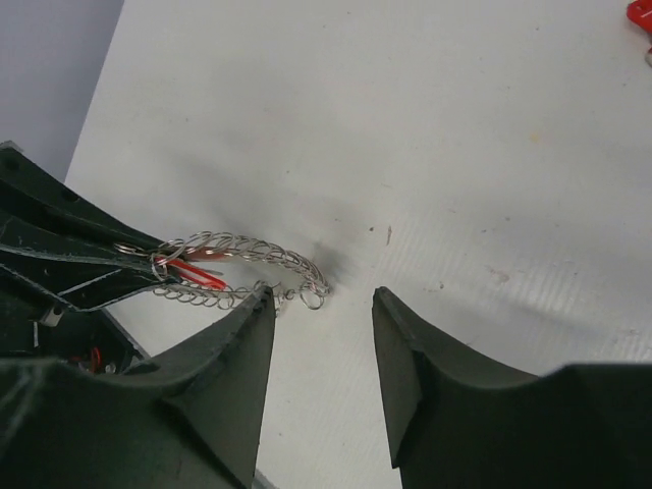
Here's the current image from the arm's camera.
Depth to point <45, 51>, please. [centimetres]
Close to 62.8 centimetres.

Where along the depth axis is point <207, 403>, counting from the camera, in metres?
Around 0.065 metres.

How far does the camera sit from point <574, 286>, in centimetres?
23.3 centimetres from the camera.

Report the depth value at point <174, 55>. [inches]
It's about 20.6 inches away.

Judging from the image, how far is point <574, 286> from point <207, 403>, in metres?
It's about 0.236 metres.

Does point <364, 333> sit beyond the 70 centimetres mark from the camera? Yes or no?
No

